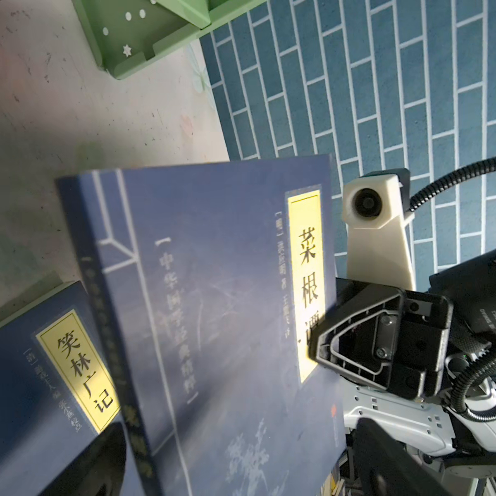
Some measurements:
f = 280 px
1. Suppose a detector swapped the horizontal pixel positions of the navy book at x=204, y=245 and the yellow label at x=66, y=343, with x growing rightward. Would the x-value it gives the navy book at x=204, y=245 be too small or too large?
too small
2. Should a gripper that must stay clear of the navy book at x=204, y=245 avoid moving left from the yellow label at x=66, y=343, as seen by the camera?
no
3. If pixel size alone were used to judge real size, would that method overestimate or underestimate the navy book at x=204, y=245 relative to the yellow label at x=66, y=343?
overestimate
